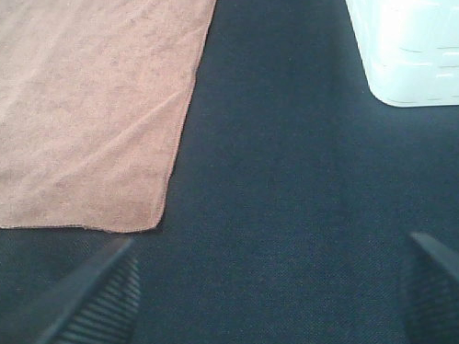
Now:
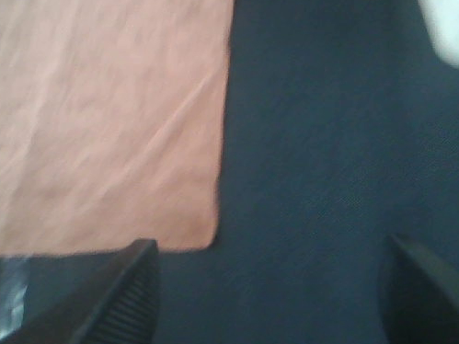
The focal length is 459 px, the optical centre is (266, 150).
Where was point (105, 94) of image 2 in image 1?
[75, 100]
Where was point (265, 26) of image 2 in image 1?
[228, 64]
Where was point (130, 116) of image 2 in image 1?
[96, 119]
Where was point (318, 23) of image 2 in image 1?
[274, 67]
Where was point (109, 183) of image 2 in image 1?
[66, 172]
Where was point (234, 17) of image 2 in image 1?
[202, 55]
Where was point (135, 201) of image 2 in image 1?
[88, 189]
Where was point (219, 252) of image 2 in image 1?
[163, 237]
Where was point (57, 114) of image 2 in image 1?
[26, 112]
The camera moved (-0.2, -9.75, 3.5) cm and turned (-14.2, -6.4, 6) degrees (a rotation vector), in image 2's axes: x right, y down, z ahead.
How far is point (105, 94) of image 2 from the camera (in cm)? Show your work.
Same point in image 1: (75, 100)
Lens distortion: small
Without the rotation = (75, 100) rotated by (14.2, 6.4, -6) degrees = (114, 2)
Shift in y = 2 − 94 = -92 px
Pixels from centre = 2 − 150 = -148 px
Depth = (focal length × move down − pixels from centre × move ahead) / shift = (459 × (-9.75) − (-148) × 3.5) / (-92) = (-4475.25 − (-518)) / (-92) = -3957.25 / (-92) = 43.0 cm
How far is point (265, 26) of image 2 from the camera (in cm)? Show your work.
Same point in image 1: (228, 64)
Lens distortion: small
Without the rotation = (228, 64) rotated by (14.2, 6.4, -6) degrees = (263, -59)
Shift in y = -59 − 26 = -85 px
Pixels from centre = -59 − 150 = -209 px
Depth = (focal length × move down − pixels from centre × move ahead) / shift = (459 × (-9.75) − (-209) × 3.5) / (-85) = (-4475.25 − (-731.5)) / (-85) = -3743.75 / (-85) = 44.0 cm
